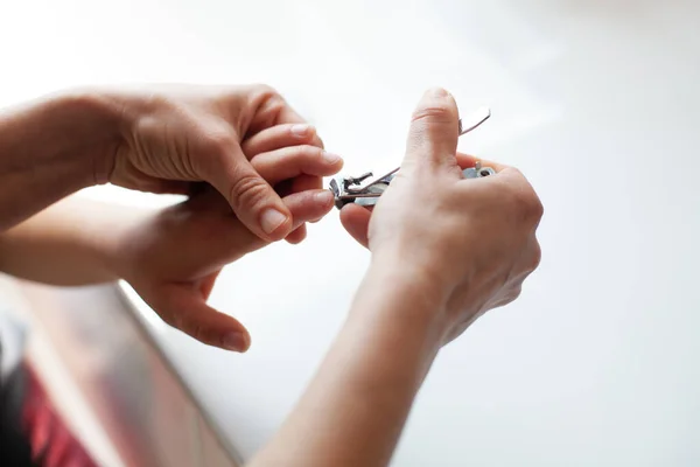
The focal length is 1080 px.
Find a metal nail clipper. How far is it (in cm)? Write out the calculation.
Position in the image: (380, 183)
Endpoints: (335, 200), (490, 116)
Span in pixels = √((490 − 335)² + (200 − 116)²) = 176 px
Physical span ≈ 8.8 cm
Distance = focal length × physical span / span in pixels = 1080 × 8.8 / 176 = 54.0 cm
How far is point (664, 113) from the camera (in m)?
0.671
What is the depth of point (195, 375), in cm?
62.1
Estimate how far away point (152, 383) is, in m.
0.652
